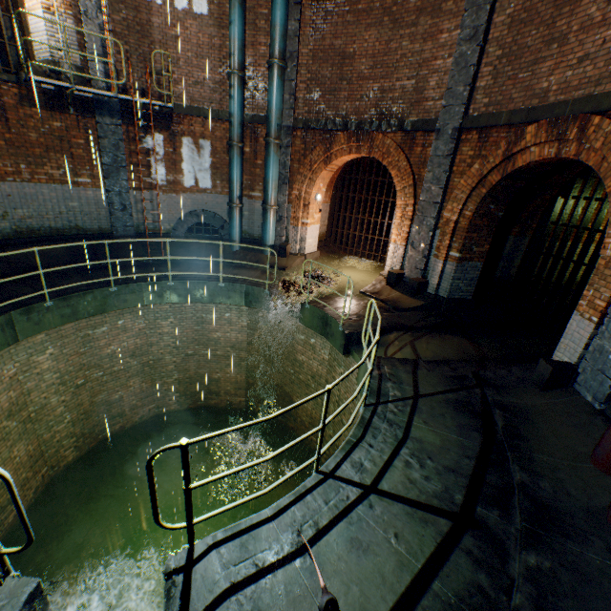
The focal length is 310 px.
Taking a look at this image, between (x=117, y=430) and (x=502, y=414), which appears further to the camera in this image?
(x=117, y=430)

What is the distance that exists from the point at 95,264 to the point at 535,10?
12494 millimetres

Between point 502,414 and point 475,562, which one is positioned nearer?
point 475,562

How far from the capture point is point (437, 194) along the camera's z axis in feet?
27.4

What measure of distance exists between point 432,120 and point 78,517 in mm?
15631

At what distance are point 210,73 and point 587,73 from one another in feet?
32.6

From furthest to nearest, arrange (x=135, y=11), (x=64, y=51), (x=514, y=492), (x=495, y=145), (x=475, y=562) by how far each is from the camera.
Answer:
(x=135, y=11) → (x=64, y=51) → (x=495, y=145) → (x=514, y=492) → (x=475, y=562)

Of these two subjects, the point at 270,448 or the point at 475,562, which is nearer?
the point at 475,562

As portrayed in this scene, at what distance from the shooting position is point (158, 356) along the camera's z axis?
392 inches

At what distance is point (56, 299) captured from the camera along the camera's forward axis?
714cm

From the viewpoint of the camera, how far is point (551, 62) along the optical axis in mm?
5984

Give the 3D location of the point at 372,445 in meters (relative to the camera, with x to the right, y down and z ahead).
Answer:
(0.89, 1.86, 4.06)

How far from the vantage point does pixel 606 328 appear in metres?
4.55

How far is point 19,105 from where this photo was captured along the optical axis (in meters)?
8.15

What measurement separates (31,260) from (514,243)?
46.7 feet

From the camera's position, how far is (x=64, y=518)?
8.98m

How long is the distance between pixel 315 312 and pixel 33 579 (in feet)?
21.5

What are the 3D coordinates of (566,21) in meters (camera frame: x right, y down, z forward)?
(4.89, -5.32, 5.72)

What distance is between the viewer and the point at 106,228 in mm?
10492

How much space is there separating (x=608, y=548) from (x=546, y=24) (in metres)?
8.67

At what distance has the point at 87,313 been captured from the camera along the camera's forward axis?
784 centimetres

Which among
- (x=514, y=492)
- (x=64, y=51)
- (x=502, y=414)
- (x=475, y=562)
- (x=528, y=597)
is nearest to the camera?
(x=528, y=597)

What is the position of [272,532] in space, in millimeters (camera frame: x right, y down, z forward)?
(-319, 2195, 2957)
